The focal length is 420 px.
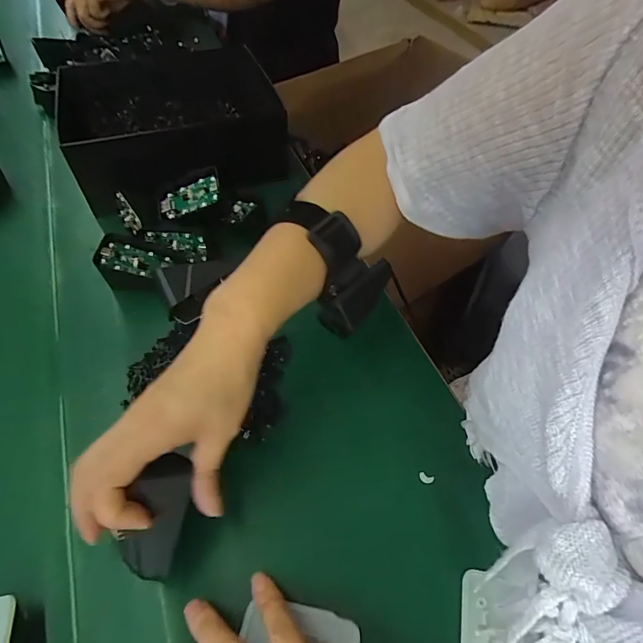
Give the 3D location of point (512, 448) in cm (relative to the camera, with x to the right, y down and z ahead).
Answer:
(9.0, 6.0, 20.0)

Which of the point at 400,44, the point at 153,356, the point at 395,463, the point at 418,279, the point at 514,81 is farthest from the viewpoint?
the point at 400,44

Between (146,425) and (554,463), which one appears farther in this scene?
(146,425)

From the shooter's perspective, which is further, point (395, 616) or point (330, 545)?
point (330, 545)

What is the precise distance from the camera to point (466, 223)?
319 mm

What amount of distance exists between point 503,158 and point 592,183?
61mm

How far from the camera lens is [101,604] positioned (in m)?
0.302

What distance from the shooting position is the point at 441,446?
32.5 cm

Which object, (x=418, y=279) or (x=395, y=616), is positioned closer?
(x=395, y=616)

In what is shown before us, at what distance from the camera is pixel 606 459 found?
0.523 feet

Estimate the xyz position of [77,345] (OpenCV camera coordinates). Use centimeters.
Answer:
(-28.1, 2.8, 48.7)

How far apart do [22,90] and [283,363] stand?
2.242 ft

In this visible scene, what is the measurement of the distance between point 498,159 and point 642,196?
0.107 meters

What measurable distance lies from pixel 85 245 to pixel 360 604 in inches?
16.63

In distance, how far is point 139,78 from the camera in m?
0.529

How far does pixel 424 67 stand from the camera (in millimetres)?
914

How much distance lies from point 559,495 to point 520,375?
0.179ft

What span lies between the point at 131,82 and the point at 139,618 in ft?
1.865

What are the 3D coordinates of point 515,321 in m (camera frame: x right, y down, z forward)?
(0.098, 0.000, 0.214)

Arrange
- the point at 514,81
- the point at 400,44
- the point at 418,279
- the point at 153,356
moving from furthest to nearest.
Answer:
the point at 400,44 → the point at 418,279 → the point at 153,356 → the point at 514,81

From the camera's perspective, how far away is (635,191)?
157 mm

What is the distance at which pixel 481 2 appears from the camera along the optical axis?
2173mm

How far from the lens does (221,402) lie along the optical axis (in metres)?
0.251
